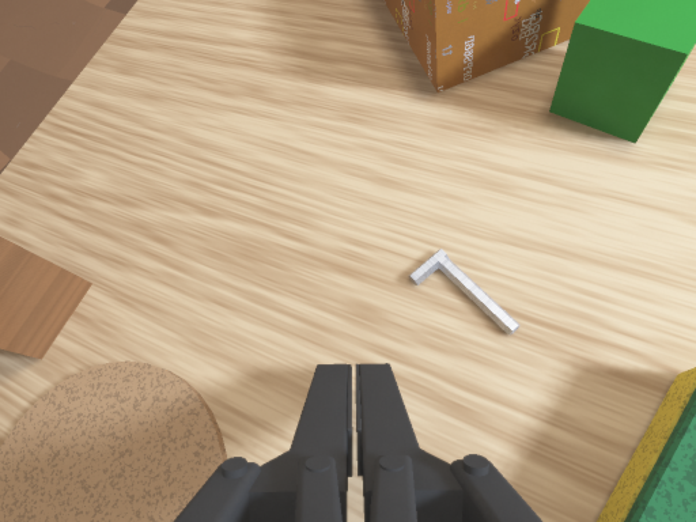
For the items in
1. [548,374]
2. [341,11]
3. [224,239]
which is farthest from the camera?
[341,11]

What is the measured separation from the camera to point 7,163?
0.239 m

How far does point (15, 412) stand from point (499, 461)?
0.181 m

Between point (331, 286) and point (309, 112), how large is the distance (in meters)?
0.088

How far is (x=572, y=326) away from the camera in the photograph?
0.496ft

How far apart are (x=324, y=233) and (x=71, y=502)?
0.425 feet

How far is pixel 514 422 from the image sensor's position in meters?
0.143

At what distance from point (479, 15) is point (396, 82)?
47 millimetres

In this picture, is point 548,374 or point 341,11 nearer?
point 548,374

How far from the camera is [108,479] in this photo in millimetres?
157

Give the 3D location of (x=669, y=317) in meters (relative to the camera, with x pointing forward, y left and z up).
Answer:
(0.147, -0.103, -0.018)

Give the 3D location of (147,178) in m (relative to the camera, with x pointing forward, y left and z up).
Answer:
(0.215, 0.094, 0.039)

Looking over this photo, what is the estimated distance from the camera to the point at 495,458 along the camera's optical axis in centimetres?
14.0

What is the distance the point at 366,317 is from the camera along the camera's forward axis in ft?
0.546

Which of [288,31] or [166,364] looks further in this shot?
[288,31]

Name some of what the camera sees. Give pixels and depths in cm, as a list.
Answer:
- hex key (466, 287): 15.9 cm
- block (623, 63): 15.0 cm
- coaster (110, 449): 16.1 cm

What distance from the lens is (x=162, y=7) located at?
0.875 feet

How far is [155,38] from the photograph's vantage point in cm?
25.6
